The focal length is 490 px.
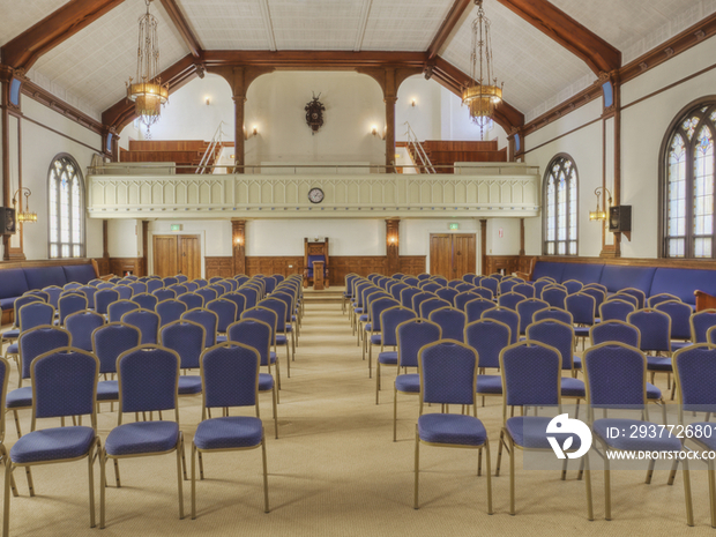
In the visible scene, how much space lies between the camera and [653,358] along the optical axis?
5656 millimetres

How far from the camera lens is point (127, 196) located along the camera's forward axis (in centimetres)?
1671

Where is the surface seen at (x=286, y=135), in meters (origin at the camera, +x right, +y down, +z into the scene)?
(-3.32, -6.20, 22.55)

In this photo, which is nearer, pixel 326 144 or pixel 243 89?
pixel 243 89

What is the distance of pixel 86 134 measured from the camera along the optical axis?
55.9 feet

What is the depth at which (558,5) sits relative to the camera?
12.8 metres

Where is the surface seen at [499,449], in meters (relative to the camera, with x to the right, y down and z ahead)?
(1.12, 1.44, 3.91)

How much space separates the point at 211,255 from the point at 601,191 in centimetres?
1500

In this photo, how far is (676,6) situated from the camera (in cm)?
1088

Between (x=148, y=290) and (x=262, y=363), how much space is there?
6.65 meters

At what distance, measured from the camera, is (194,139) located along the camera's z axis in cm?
2359

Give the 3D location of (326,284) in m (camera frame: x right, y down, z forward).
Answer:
(-1.34, 0.68, 20.37)

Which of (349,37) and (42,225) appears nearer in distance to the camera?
(42,225)

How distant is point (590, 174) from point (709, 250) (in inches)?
193

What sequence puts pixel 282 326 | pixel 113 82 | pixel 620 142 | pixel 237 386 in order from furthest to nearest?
pixel 113 82
pixel 620 142
pixel 282 326
pixel 237 386

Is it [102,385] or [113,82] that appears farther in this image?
[113,82]

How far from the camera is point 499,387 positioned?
15.4 ft

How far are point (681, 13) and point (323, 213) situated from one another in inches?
434

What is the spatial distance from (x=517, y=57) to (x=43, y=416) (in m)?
16.3

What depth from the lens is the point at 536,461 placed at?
164 inches

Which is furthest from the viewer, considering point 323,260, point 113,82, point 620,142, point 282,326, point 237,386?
point 323,260

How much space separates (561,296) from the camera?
30.5 ft

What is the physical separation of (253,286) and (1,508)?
22.5ft
